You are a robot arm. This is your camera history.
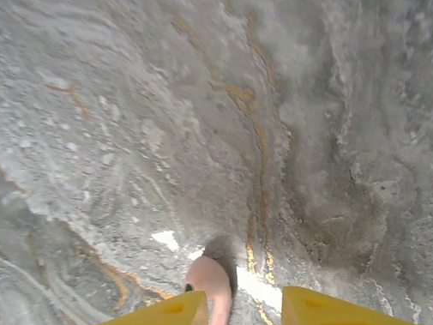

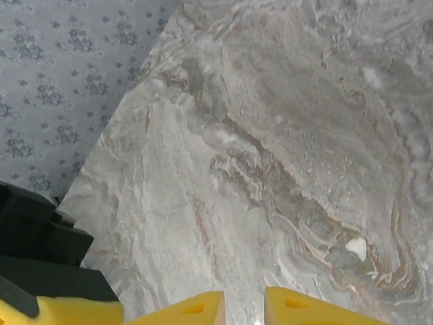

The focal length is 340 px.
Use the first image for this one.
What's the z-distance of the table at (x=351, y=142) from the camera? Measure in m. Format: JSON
{"result_m": 0.09}
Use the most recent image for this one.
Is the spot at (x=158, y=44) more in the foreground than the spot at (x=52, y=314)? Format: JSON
{"result": false}
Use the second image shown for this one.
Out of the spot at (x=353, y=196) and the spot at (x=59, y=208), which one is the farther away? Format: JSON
{"result": "spot at (x=59, y=208)"}
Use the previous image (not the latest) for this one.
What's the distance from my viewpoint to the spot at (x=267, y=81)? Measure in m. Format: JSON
{"result_m": 0.10}
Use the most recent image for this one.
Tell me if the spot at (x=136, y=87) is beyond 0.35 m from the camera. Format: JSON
{"result": true}
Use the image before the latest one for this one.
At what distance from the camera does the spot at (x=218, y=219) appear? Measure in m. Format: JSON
{"result_m": 0.11}
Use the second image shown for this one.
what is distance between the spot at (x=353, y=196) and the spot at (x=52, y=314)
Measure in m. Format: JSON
{"result_m": 0.29}
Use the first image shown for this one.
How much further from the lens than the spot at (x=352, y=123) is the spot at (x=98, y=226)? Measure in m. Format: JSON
{"result_m": 0.04}
